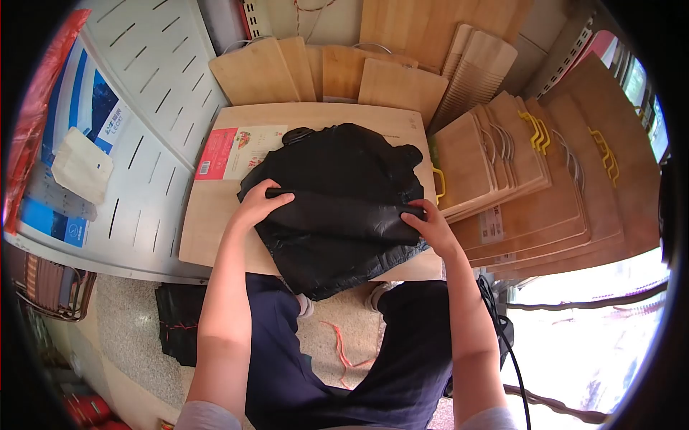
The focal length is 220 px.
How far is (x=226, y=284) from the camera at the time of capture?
313 millimetres

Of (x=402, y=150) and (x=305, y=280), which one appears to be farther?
(x=402, y=150)

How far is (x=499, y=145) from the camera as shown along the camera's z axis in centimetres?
45.1

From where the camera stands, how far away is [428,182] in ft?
1.768

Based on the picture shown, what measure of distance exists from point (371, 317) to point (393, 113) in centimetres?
74.1

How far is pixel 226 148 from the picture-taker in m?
0.564

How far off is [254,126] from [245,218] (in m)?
0.360

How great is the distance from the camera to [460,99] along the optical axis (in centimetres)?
58.8

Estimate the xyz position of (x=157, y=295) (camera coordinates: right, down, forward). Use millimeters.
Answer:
(-862, 384, 718)

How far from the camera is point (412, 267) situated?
1.629 ft

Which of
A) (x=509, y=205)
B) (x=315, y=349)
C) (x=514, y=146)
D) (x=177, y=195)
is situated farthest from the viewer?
(x=315, y=349)

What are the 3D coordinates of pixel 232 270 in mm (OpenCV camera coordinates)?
(-180, 95, 330)

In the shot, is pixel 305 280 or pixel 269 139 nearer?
pixel 305 280

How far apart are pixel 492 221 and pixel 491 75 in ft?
1.487

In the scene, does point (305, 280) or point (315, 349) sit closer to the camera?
point (305, 280)

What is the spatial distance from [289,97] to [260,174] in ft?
1.117

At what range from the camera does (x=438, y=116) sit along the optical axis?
2.269 feet

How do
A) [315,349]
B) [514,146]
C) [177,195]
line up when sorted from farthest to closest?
1. [315,349]
2. [177,195]
3. [514,146]

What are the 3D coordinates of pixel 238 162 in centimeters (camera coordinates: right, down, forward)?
(-28.0, -14.1, 55.0)

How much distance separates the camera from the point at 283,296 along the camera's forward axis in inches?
18.30

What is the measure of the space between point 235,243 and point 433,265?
42.8cm

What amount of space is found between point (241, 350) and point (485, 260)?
0.681 m

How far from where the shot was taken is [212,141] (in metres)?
0.569
